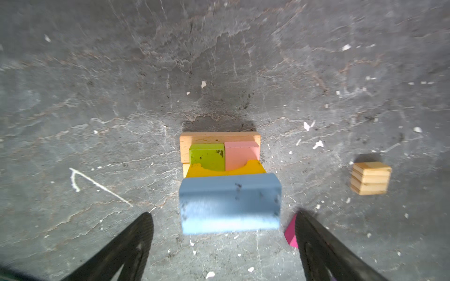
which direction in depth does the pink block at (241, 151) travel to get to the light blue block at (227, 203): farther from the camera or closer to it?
closer
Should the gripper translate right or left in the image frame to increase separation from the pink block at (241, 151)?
left
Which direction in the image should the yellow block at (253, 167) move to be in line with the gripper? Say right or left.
left
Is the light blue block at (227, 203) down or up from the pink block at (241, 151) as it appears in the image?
down
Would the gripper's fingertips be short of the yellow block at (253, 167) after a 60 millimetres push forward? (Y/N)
N.
